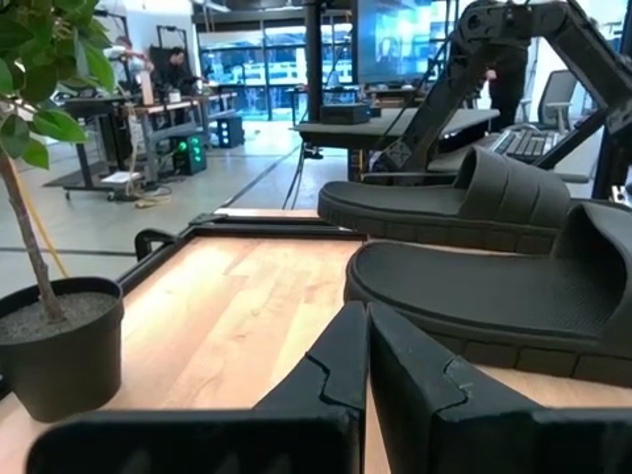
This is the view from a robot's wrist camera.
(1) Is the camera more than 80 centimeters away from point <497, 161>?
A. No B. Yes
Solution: A.
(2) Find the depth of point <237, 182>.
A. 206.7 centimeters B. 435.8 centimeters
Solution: B.
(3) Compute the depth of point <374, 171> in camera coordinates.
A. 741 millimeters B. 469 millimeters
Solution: A.
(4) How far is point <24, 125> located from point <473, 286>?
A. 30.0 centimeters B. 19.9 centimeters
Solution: A.
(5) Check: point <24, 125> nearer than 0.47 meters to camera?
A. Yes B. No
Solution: A.
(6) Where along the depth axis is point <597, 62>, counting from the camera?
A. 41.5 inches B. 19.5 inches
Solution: B.
